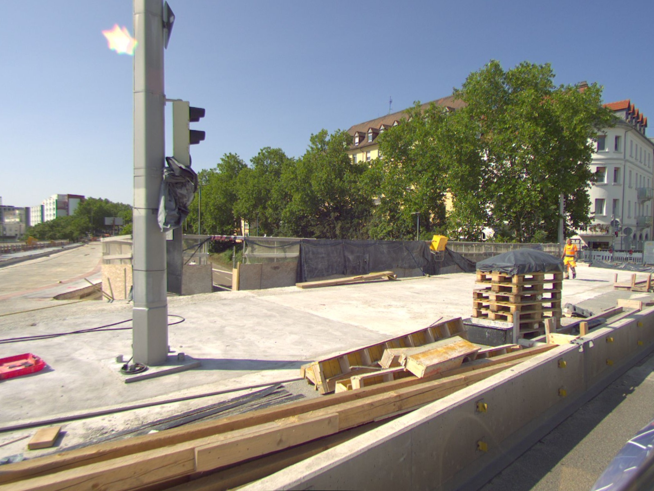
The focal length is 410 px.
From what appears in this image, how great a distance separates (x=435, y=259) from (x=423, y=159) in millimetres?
22829

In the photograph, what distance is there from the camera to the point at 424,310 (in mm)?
9232

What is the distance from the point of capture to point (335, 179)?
2221 inches

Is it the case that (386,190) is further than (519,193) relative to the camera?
Yes

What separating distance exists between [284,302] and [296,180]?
42853 millimetres

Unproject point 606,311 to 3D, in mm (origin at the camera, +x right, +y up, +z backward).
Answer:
(5673, -1296, -8430)

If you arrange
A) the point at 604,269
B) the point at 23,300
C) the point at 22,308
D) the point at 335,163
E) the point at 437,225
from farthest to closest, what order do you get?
the point at 335,163 → the point at 437,225 → the point at 604,269 → the point at 23,300 → the point at 22,308

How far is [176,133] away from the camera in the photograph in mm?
4913

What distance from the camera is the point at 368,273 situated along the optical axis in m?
15.9

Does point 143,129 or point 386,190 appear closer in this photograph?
point 143,129

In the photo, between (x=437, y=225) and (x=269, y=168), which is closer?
(x=437, y=225)

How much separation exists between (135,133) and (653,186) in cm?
6198

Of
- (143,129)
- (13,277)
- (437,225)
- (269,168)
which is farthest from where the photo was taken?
(269,168)

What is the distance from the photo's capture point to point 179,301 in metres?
8.72

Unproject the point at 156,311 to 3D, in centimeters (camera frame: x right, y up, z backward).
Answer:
(-334, -123, -785)

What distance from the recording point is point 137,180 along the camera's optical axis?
4.75 meters

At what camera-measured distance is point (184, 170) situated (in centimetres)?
479

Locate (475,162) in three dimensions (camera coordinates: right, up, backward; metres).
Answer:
(12.54, 6.75, -34.63)

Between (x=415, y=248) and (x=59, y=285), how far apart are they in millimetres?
13929

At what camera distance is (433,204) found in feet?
130

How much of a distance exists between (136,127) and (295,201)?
50.8 metres

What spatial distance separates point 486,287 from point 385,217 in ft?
136

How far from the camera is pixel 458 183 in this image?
33500mm
